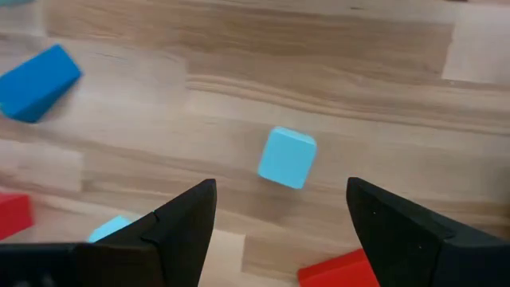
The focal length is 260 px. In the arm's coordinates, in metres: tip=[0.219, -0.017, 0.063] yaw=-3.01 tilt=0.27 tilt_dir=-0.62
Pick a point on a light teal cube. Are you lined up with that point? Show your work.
Light teal cube: at (291, 146)
Spot straight below the gripper: (293, 161)
Offset right in the picture ≈ -0.001 m
Offset up in the picture ≈ 0.009 m
Picture right, in the arm's axes = (cos(yaw), sin(yaw)) = (cos(-3.01), sin(-3.01)) = (-0.991, -0.131)
Picture up, in the arm's axes = (-sin(yaw), cos(yaw)) = (0.131, -0.991)
Move = offset right · picture right + offset up · picture up = -0.001 · (-0.991, -0.131) + 0.009 · (0.131, -0.991) = (0.002, -0.009) m
Target = tip + move = (0.219, -0.017) + (0.002, -0.009) = (0.221, -0.026) m
Distance to move = √(0.002² + (-0.009)²) = 0.009 m
Lined up (within 0.02 m)? 0.009 < 0.02, so yes
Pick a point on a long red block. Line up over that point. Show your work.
Long red block: at (17, 220)
Spot straight below the gripper: (293, 161)
Offset right in the picture ≈ -0.232 m
Offset up in the picture ≈ -0.066 m
Picture right, in the arm's axes = (cos(yaw), sin(yaw)) = (cos(-3.01), sin(-3.01)) = (-0.991, -0.131)
Picture up, in the arm's axes = (-sin(yaw), cos(yaw)) = (0.131, -0.991)
Move = offset right · picture right + offset up · picture up = -0.232 · (-0.991, -0.131) + (-0.066) · (0.131, -0.991) = (0.221, 0.096) m
Target = tip + move = (0.219, -0.017) + (0.221, 0.096) = (0.440, 0.079) m
Distance to move = √(0.221² + 0.096²) = 0.241 m
Lined up already (within 0.02 m)? 0.241 ≥ 0.02, so no
